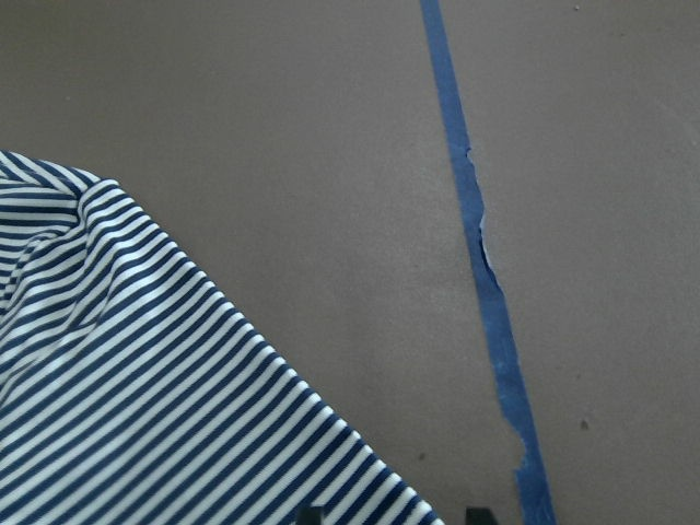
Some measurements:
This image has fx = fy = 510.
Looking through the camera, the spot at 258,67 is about 10.4 inches away.
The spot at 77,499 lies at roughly 6.4 inches from the camera.
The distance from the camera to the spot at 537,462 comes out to 6.5 inches.
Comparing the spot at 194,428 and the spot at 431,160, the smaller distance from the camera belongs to the spot at 194,428.
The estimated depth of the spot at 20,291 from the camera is 7.8 inches.
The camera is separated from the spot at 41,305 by 7.7 inches.
